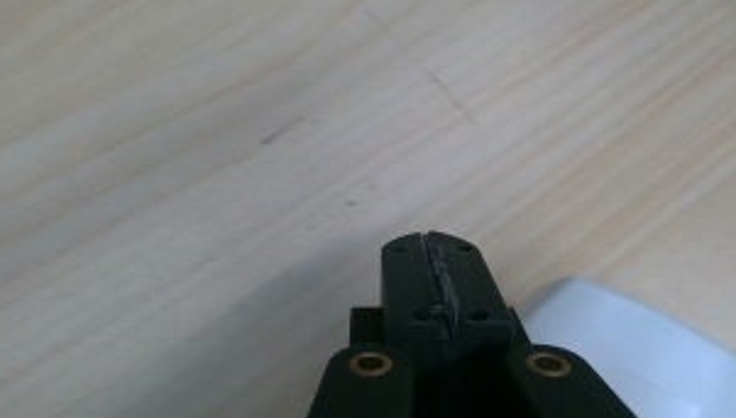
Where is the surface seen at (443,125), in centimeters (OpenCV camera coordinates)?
(2.0, -2.2, 14.4)

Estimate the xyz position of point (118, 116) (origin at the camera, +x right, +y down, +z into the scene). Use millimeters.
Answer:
(-63, -23, 136)

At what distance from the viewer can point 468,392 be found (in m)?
0.077

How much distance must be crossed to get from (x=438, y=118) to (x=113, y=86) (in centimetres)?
8.5

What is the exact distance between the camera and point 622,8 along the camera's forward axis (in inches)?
6.51

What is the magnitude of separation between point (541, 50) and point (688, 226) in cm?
6.4

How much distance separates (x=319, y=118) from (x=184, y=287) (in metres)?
0.054

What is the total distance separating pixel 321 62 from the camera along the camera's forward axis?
148mm

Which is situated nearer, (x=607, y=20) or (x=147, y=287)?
(x=147, y=287)

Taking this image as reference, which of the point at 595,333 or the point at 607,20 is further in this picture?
the point at 607,20

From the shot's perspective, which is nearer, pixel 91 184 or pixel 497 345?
pixel 497 345

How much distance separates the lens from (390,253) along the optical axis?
0.318 ft

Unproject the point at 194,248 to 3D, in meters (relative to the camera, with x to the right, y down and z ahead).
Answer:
(-0.041, 0.009, 0.126)

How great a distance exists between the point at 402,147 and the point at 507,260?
0.040m

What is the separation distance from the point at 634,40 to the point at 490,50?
0.046 meters

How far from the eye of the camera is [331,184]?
0.135 meters

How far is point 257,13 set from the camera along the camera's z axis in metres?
0.151

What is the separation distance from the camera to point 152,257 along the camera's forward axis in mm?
124

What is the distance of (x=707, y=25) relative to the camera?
16.7cm

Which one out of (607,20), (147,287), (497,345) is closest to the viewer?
(497,345)

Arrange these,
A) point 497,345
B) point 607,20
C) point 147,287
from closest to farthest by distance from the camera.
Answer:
point 497,345
point 147,287
point 607,20

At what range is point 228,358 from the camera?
0.118 metres

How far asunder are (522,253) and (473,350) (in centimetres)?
6.3
